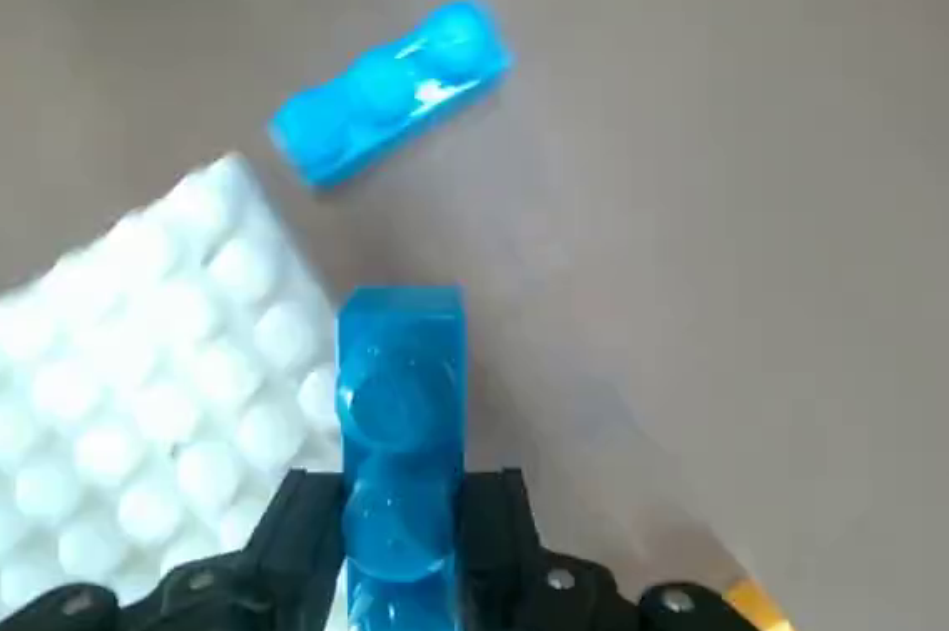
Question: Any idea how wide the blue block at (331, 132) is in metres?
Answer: ~0.036 metres

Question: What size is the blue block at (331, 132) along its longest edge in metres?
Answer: ~0.092 metres

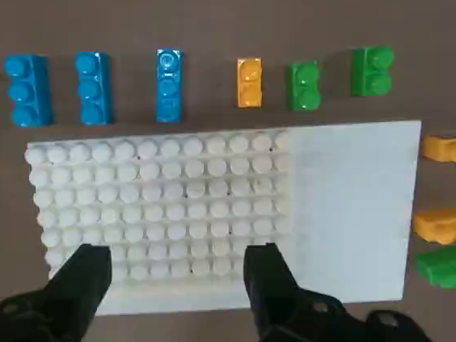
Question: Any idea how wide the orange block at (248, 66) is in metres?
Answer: ~0.030 metres

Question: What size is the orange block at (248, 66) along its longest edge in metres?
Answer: ~0.060 metres

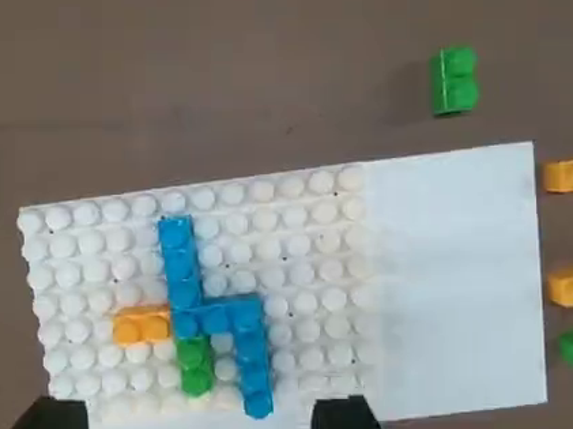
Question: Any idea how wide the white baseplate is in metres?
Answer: ~0.292 metres

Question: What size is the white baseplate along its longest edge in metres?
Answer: ~0.559 metres

